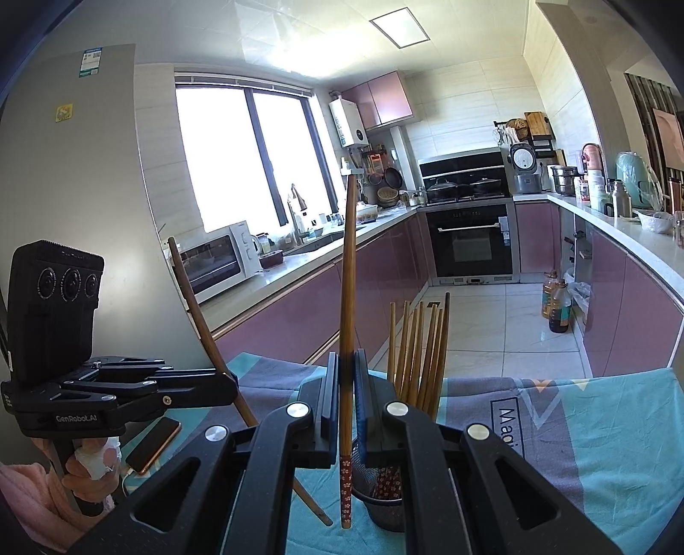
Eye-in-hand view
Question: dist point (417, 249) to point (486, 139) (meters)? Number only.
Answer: 1.45

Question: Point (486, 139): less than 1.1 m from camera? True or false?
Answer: false

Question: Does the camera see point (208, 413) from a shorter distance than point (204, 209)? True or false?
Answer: true

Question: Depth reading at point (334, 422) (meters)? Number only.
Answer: 0.08

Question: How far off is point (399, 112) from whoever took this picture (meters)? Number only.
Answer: 2.16

